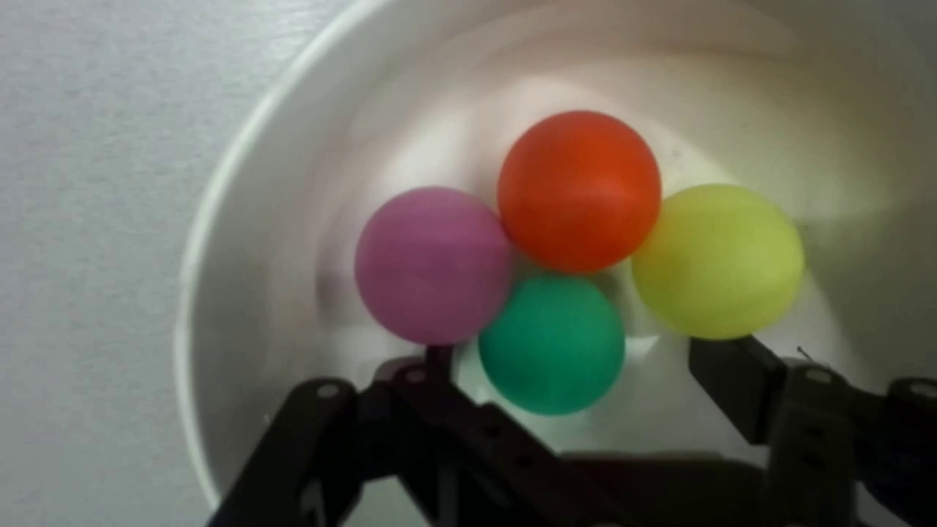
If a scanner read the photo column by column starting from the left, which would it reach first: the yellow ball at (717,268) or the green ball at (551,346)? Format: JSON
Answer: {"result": "the green ball"}
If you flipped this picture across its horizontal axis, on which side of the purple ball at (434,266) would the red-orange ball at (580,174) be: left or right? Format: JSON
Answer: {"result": "right"}
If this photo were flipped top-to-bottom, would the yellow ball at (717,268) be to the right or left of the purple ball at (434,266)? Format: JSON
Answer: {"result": "right"}
